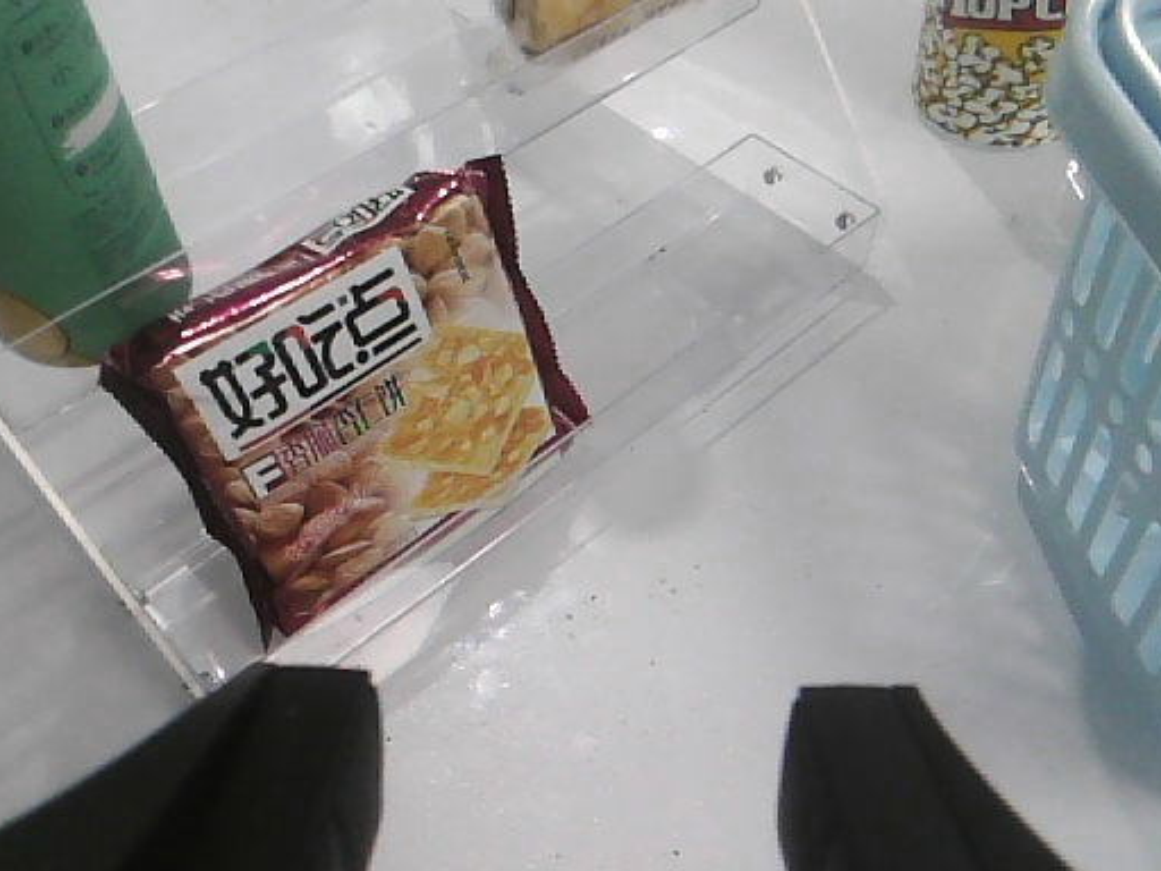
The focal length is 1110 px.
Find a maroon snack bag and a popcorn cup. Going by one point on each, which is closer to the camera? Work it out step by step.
Maroon snack bag: at (363, 391), depth ≈ 36.3 cm
Popcorn cup: at (985, 51), depth ≈ 52.8 cm
Comparison: 36.3 < 52.8
Closer to the camera: maroon snack bag
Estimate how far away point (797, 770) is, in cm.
10.9
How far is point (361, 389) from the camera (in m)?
0.362
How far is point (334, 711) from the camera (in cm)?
10.6
